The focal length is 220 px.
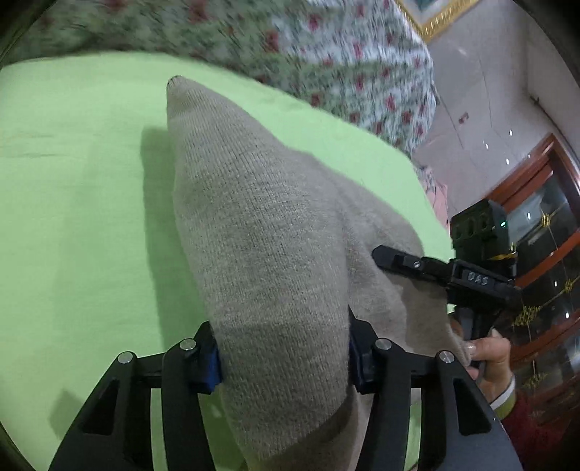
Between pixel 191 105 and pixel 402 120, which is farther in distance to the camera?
pixel 402 120

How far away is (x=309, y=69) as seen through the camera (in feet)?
1.118

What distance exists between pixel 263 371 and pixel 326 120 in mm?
454

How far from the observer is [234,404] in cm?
7.2

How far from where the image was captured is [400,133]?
611 mm

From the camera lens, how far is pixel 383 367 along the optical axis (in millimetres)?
63

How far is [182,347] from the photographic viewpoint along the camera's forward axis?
0.072 meters

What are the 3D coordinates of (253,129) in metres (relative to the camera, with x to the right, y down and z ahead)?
(-0.019, -0.067, 0.118)

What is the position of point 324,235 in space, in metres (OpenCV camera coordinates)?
(0.017, -0.004, 0.098)

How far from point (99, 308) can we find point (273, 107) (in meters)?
0.352

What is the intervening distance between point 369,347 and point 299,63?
45.4cm

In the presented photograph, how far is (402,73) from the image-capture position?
42.4cm

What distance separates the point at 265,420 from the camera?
6.7 cm

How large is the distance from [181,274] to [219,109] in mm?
115

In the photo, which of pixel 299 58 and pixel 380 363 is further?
pixel 299 58

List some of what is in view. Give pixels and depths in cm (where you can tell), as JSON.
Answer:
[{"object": "wooden glass-fronted cabinet", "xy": [544, 225]}, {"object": "lime-green bedsheet", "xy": [80, 203]}, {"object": "point", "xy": [176, 85], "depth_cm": 14.0}]

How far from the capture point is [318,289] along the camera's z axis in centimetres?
8.5

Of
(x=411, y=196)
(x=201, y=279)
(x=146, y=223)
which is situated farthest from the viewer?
(x=411, y=196)
